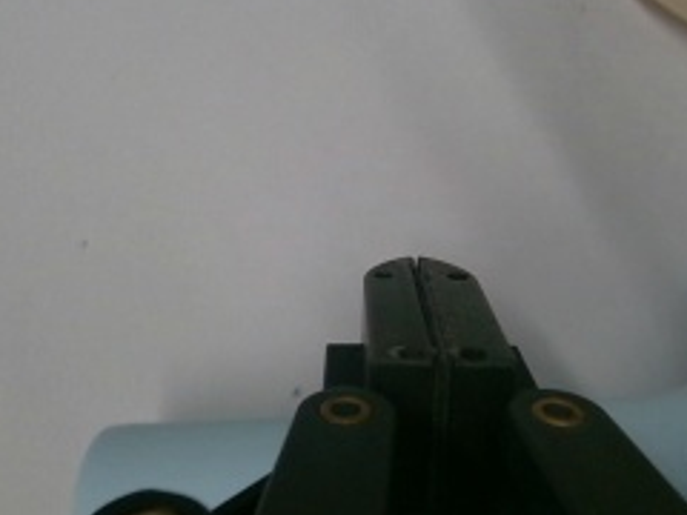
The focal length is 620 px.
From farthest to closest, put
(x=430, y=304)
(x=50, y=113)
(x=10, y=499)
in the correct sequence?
(x=50, y=113) → (x=10, y=499) → (x=430, y=304)

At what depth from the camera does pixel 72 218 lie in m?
0.139

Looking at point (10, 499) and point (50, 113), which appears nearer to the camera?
point (10, 499)

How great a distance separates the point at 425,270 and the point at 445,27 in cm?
7.3

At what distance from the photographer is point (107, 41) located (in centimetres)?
15.3

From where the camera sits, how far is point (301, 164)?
0.451 feet

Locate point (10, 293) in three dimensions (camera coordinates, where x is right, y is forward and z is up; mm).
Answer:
(-72, 135, -8)

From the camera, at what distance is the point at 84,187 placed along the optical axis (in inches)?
5.54

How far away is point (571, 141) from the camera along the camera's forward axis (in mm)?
133

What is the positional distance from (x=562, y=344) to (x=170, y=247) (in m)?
0.083

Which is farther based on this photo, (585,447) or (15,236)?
(15,236)

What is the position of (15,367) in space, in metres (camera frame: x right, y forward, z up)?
(-0.068, 0.129, -0.023)

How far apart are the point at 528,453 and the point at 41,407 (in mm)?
103

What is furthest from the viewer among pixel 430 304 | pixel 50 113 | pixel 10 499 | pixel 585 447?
pixel 50 113

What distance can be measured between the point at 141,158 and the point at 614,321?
0.351 ft

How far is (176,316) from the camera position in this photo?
0.425 feet

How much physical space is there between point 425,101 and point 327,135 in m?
0.023

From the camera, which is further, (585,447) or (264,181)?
(264,181)

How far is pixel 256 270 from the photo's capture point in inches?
5.15

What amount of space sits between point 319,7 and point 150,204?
0.204 feet

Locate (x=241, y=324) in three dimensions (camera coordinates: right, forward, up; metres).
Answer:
(-0.021, 0.128, -0.014)

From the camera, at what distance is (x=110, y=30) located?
15.4 cm

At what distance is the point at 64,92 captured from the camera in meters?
0.149
